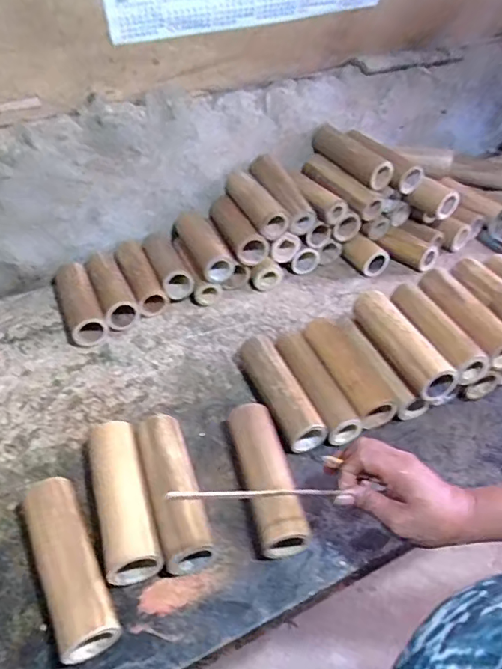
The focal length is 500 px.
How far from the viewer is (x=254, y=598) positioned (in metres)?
0.524

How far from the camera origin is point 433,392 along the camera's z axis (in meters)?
0.669

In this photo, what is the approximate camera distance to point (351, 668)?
3.033 ft

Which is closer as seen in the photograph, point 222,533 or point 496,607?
point 496,607

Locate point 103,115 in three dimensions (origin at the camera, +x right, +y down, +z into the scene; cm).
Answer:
(-24.4, -36.2, 82.7)

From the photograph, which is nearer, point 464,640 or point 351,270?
point 464,640

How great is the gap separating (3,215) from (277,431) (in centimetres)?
58.2

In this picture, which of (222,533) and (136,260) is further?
(136,260)

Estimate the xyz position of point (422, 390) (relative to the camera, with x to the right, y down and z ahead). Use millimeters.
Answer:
(221, 73, 647)

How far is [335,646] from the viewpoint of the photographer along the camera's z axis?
0.956 meters

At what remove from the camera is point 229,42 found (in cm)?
85.2

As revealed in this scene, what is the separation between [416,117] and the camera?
1.087 metres

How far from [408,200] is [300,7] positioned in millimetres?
392

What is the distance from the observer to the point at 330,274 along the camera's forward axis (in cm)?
96.1

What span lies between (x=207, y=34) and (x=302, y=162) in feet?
0.956

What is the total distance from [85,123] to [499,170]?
2.935ft

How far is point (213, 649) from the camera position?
492mm

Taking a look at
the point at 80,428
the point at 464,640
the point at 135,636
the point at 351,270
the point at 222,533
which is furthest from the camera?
the point at 351,270

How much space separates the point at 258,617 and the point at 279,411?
24.0 centimetres

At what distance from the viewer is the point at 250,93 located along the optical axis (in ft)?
2.987

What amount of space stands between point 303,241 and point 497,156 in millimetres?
610

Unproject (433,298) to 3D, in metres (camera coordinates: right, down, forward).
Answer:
(0.268, -0.053, 0.736)

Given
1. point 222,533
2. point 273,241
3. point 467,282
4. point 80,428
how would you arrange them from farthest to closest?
1. point 273,241
2. point 467,282
3. point 80,428
4. point 222,533
